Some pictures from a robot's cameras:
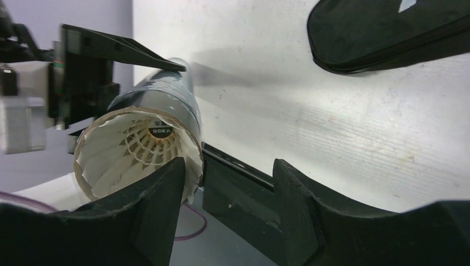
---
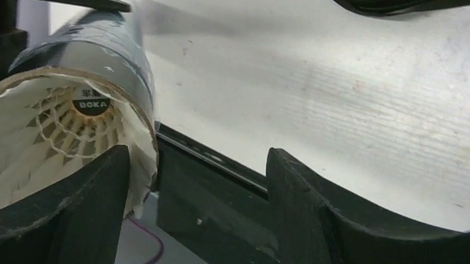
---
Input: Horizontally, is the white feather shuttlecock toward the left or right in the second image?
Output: left
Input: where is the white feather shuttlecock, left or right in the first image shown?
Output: left
